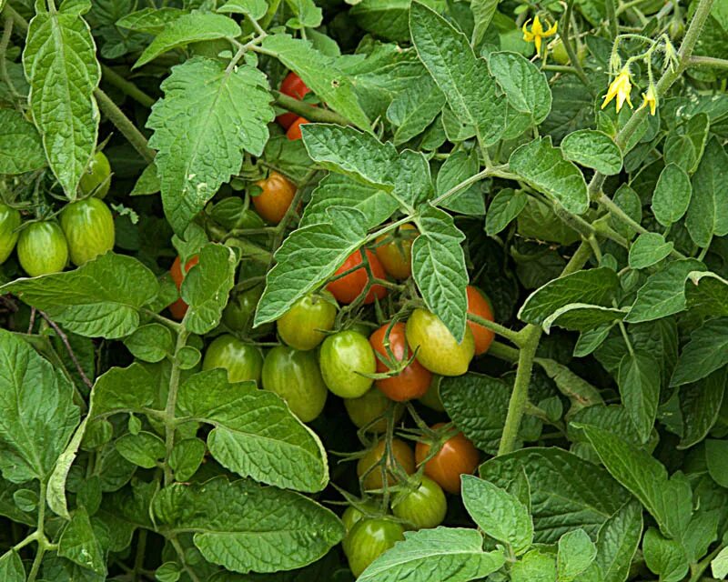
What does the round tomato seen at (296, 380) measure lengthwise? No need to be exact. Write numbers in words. four centimetres
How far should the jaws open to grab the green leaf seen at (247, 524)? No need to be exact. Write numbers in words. four centimetres
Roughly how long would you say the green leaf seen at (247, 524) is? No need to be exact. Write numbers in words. nine centimetres
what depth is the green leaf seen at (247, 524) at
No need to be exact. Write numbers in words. seventy-four centimetres
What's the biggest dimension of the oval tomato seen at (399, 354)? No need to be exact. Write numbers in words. four centimetres
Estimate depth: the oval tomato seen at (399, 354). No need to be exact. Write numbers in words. seventy-seven centimetres
